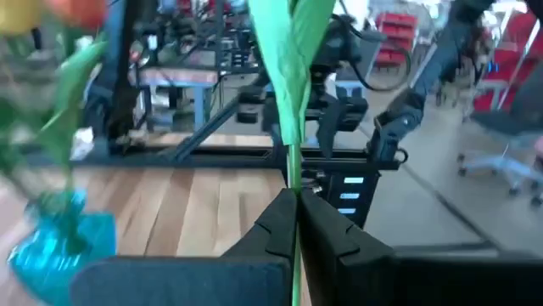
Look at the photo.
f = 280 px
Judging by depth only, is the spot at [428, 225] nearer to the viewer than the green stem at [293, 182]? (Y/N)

N

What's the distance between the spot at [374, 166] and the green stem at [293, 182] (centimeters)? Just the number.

56.9

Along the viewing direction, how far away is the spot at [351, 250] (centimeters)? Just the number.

6.1

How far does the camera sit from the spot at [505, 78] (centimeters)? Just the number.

339.7

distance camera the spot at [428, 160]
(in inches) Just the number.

113.0

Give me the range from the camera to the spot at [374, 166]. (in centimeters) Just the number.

63.2

